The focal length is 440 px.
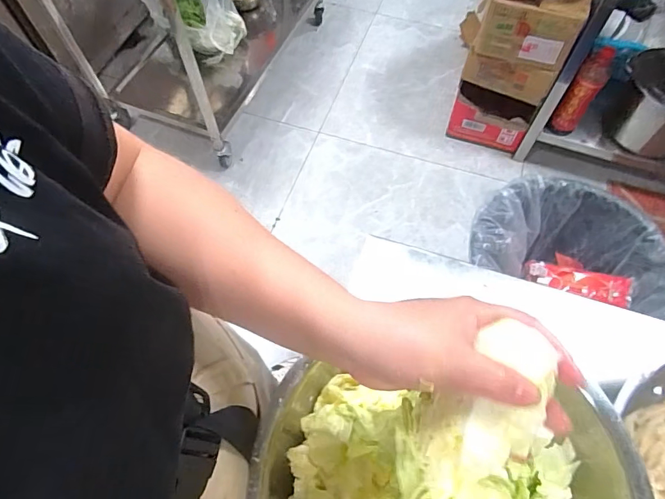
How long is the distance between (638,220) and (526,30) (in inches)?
24.56

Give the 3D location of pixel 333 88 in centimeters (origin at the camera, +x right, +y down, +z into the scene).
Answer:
(0.4, -69.4, 187.9)

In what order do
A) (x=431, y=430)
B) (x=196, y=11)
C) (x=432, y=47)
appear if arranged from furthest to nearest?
(x=432, y=47), (x=196, y=11), (x=431, y=430)

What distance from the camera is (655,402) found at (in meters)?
0.48

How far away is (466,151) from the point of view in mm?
1707

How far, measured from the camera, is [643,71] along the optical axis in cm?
144.3

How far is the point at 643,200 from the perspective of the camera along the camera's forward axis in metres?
1.61

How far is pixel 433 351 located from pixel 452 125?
61.86 inches

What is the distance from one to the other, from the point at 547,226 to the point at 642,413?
0.76 m

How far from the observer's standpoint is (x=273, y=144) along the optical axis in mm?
1714

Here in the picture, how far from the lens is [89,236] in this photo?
0.20 m

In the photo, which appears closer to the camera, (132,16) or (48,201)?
(48,201)

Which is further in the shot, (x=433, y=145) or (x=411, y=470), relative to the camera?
(x=433, y=145)

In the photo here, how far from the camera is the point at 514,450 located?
0.28 m

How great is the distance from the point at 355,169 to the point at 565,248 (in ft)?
2.61

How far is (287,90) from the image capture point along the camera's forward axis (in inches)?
72.11

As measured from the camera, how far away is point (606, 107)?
1537mm

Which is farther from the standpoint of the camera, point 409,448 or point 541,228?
point 541,228

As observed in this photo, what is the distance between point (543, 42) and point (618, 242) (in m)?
0.62

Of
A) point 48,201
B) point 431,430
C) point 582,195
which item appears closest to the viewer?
point 48,201

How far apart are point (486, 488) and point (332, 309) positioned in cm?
13.8

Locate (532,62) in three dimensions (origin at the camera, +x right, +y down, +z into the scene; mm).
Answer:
(604, -565, 1315)

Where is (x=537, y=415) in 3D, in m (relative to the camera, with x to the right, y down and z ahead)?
(0.128, 0.104, 0.272)
